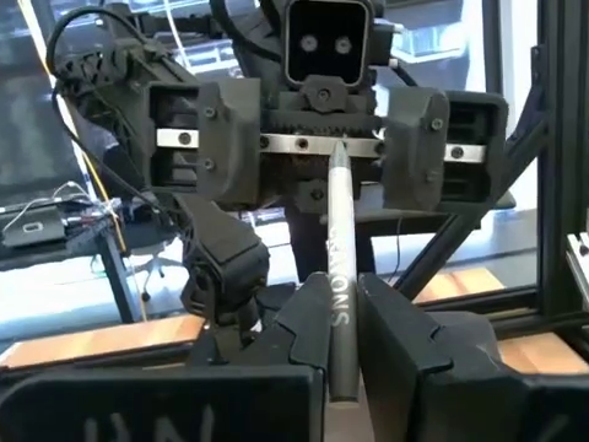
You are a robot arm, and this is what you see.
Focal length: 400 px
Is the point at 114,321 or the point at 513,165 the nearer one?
point at 513,165

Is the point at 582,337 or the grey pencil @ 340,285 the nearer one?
grey pencil @ 340,285

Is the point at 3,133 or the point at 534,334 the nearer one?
point at 534,334

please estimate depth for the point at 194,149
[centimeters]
22.0

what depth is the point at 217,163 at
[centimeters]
19.9

